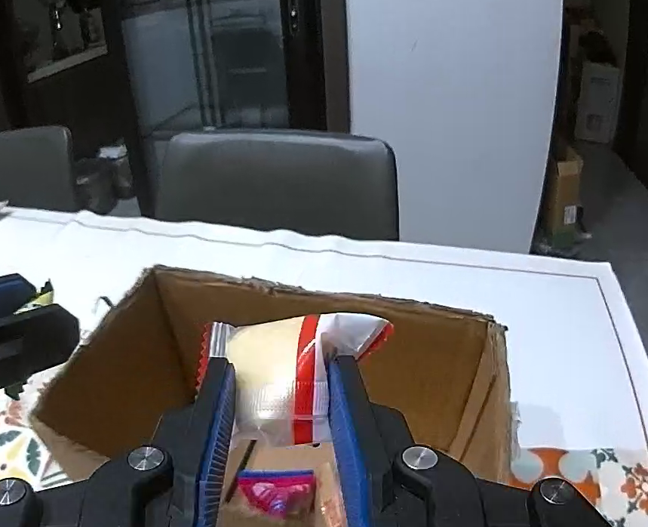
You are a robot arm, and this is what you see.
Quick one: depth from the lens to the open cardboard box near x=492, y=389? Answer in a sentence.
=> The open cardboard box near x=492, y=389 sits about 9.4 inches away.
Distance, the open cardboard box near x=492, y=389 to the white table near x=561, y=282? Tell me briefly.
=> Somewhere around 13.9 inches.
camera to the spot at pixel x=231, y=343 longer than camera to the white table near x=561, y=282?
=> no
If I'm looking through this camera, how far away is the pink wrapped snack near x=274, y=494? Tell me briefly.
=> About 11.5 inches.
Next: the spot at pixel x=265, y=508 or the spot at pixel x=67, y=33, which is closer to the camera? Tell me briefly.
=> The spot at pixel x=265, y=508, I think.
